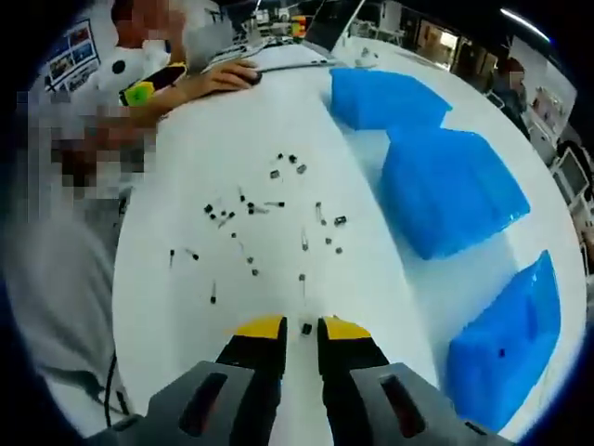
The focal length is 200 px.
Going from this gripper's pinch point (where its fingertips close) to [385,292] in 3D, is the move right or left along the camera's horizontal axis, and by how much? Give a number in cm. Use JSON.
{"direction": "right", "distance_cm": 5.3}

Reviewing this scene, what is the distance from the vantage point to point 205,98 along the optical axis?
1.045ft

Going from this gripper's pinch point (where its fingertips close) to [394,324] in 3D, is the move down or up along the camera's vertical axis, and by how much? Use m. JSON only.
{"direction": "down", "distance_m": 0.019}

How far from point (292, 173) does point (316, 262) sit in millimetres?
94

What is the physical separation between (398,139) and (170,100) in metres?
0.456

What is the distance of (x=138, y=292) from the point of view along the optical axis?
0.137m

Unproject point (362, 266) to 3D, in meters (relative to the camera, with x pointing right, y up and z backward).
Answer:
(0.048, -0.032, -0.144)

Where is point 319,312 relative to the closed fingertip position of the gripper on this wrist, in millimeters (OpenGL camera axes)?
(2, -7, -2)

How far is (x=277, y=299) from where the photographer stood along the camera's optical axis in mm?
136

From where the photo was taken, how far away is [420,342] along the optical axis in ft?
0.363

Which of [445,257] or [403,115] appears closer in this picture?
[445,257]

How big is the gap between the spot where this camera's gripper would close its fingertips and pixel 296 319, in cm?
1.8

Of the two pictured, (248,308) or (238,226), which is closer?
(248,308)

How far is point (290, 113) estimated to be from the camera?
0.823 feet

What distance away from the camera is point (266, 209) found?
17.3 cm

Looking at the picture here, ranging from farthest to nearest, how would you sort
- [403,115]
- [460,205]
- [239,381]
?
[403,115] > [460,205] > [239,381]

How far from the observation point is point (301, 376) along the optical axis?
107 millimetres

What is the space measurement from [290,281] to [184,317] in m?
0.096

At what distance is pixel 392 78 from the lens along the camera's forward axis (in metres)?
0.242

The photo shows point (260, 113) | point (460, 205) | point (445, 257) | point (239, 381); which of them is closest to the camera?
point (239, 381)

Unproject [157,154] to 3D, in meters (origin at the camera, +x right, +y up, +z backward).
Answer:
(-0.228, 0.111, -0.236)

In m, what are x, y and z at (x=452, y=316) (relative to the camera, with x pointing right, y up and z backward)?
(0.129, -0.078, -0.116)

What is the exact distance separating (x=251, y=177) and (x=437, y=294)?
0.673ft

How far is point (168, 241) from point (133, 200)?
4.49 inches

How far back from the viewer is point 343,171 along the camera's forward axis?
0.191 m

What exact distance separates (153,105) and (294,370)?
0.514 metres
